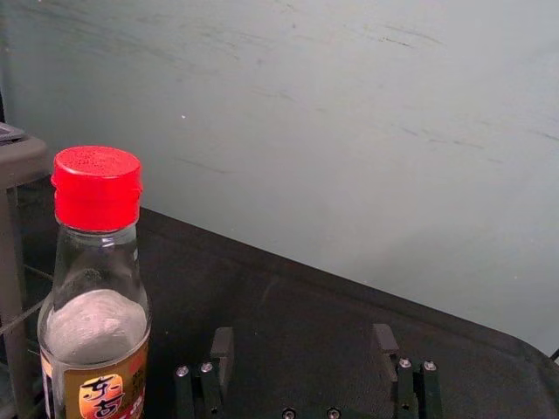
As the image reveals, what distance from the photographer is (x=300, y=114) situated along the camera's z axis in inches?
24.74

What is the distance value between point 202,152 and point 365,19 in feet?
1.256

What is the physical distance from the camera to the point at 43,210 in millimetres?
370

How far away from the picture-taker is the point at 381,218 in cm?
67.4

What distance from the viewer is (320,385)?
271 mm

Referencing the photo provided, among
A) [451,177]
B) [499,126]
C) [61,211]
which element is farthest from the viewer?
[451,177]

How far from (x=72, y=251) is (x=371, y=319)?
0.288m

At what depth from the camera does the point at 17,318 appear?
162 mm

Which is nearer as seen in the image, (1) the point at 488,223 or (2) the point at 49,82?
(1) the point at 488,223

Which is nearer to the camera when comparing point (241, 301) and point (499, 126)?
point (241, 301)

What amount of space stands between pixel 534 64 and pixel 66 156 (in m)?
0.644

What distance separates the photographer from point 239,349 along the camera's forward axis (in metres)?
0.279

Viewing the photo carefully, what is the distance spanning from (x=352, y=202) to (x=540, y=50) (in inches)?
14.63

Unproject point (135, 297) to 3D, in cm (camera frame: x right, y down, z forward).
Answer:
(-6.8, 4.2, 16.4)

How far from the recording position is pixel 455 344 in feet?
1.127

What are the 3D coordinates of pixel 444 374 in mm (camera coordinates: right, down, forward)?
(150, 149, 309)

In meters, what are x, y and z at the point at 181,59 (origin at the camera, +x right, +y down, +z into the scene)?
(-0.182, -0.281, 0.637)

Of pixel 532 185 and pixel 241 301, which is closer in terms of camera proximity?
pixel 241 301

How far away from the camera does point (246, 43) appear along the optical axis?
60.0cm

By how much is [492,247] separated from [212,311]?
577 mm

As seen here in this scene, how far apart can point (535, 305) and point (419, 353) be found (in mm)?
521

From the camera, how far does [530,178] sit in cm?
58.4

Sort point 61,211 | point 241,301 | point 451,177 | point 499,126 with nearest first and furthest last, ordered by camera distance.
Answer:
point 61,211 < point 241,301 < point 499,126 < point 451,177
